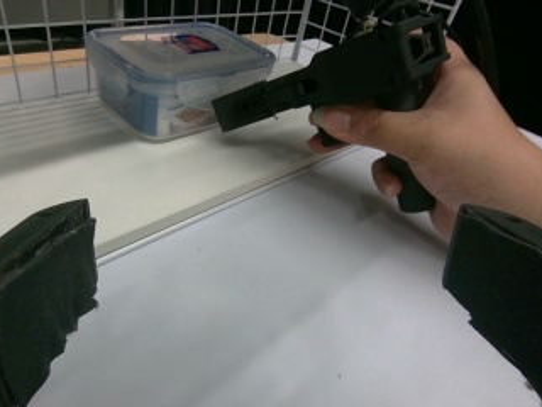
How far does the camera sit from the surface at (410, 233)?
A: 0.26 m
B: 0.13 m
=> A
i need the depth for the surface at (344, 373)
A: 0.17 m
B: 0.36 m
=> A
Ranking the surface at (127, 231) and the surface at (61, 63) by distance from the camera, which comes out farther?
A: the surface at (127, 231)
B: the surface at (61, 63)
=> B
